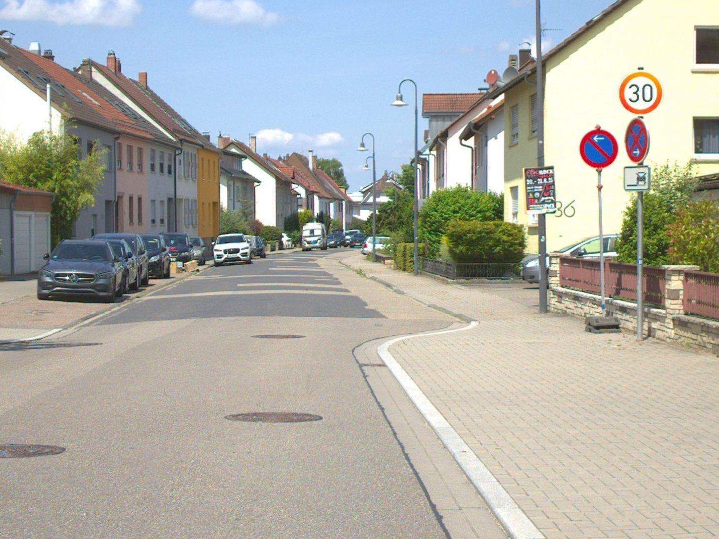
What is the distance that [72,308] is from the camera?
36335mm

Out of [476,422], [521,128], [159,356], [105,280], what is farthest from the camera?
[521,128]

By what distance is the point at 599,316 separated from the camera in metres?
29.1

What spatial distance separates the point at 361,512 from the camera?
9691 millimetres

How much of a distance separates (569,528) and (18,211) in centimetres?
5715

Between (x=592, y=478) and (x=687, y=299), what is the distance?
11.8m

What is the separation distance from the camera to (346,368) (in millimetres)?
19959

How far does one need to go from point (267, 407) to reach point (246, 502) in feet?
17.7

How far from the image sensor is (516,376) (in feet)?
60.3

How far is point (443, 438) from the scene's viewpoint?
13333mm

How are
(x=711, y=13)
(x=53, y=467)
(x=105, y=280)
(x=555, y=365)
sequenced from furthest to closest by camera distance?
(x=711, y=13), (x=105, y=280), (x=555, y=365), (x=53, y=467)

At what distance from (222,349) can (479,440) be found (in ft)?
34.0

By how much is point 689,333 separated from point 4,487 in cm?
1364

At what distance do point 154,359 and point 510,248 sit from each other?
3251 cm

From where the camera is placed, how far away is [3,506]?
9712mm

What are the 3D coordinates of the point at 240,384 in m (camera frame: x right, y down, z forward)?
(-1.22, 1.17, 17.76)

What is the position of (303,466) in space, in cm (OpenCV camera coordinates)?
(-37, 129, 1146)

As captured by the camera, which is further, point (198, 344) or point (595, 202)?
point (595, 202)

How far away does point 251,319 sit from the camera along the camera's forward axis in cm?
2990

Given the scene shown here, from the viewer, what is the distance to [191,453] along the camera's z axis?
12.2 meters

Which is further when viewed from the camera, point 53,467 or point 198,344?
point 198,344

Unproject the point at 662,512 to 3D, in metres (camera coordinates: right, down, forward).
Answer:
(1.66, 1.32, 9.52)

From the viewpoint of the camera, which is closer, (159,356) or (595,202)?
(159,356)
